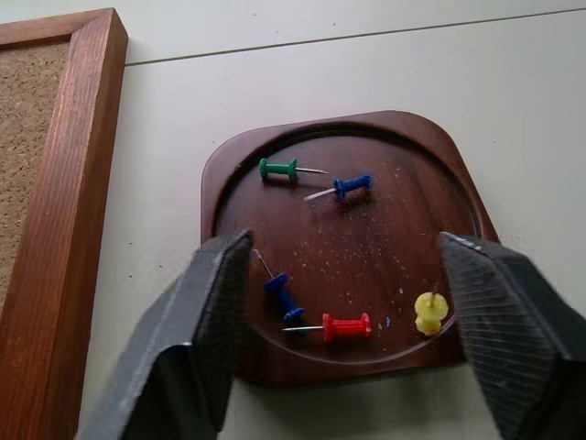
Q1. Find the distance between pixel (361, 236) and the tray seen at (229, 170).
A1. 2.3 in

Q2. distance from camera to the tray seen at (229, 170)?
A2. 5.7 in

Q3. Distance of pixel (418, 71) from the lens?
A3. 6.9 in

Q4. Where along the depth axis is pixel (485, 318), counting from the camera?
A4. 3.0 in

